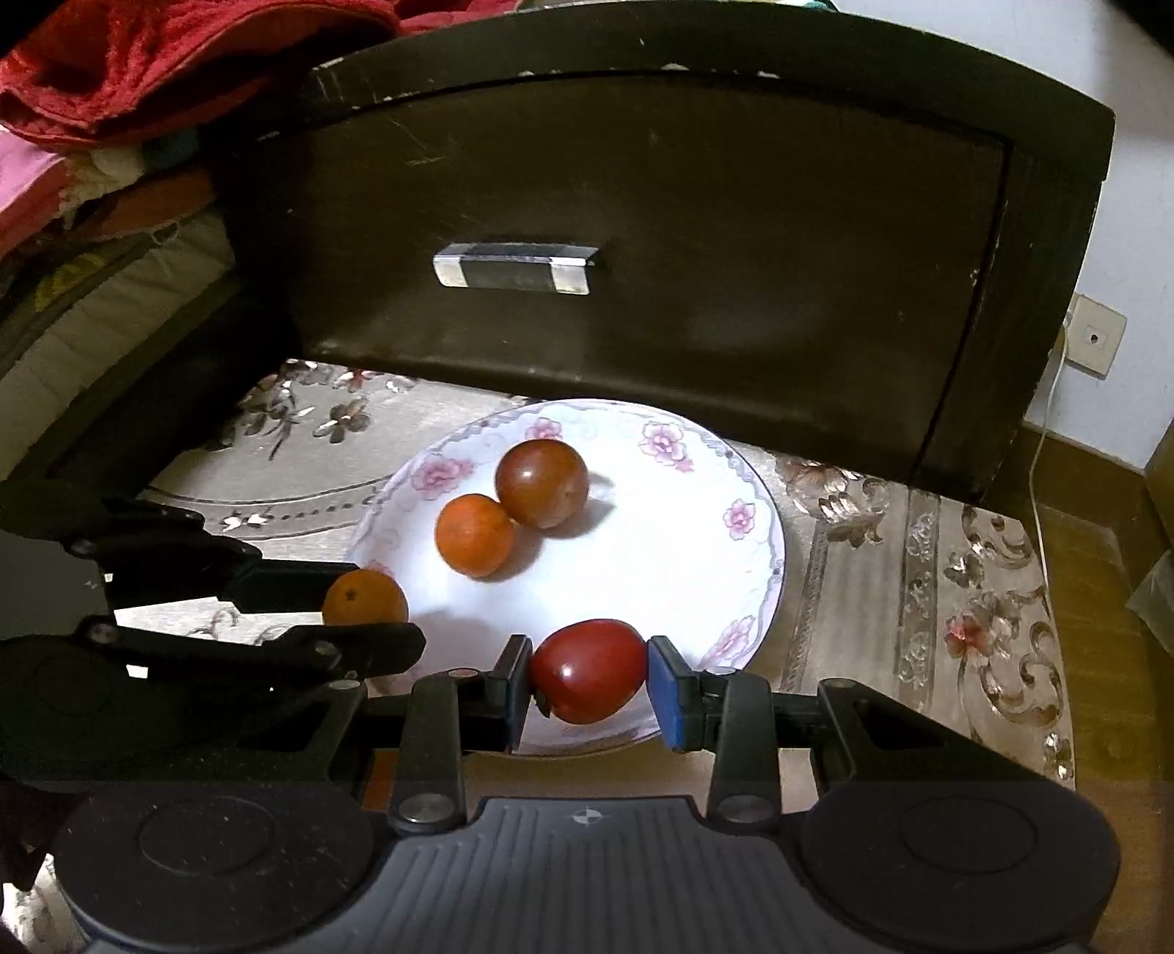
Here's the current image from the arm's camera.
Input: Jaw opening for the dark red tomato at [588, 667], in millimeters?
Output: 29 millimeters.
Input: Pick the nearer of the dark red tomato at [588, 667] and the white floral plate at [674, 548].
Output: The dark red tomato.
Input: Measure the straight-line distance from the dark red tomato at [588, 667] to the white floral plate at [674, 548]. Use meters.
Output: 0.116 meters.
